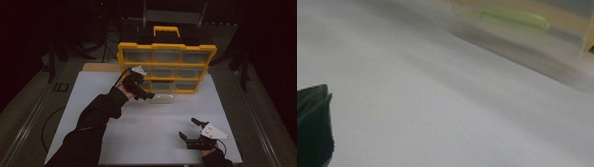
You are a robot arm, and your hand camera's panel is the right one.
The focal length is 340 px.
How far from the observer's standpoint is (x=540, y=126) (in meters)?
0.215

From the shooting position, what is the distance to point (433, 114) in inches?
8.63

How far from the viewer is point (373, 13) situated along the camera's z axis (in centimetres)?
34.0

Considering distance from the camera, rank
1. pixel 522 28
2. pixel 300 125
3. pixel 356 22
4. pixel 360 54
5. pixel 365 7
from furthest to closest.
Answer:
pixel 365 7 > pixel 356 22 > pixel 360 54 > pixel 522 28 > pixel 300 125

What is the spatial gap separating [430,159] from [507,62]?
0.407 ft

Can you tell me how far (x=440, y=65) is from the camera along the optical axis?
26.8 centimetres

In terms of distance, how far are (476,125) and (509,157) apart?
31mm

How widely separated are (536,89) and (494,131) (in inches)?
2.31

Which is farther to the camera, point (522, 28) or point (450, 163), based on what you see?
point (522, 28)

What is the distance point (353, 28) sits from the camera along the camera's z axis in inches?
12.25

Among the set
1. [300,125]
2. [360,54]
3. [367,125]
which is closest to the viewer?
[300,125]

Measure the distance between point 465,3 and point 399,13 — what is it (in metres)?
0.095

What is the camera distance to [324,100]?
0.292 ft

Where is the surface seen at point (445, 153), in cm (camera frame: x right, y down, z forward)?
(0.0, 4.0, 19.1)

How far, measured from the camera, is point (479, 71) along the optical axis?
10.36 inches

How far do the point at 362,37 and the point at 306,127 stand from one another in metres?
0.227

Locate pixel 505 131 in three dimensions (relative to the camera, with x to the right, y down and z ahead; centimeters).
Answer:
(3.7, 3.0, 20.9)

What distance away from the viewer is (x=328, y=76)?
0.247 m

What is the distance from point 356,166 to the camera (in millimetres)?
180

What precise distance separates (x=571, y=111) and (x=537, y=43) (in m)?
0.056

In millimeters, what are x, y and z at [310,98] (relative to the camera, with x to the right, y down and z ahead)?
(-35, 4, 86)

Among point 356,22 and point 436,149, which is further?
point 356,22
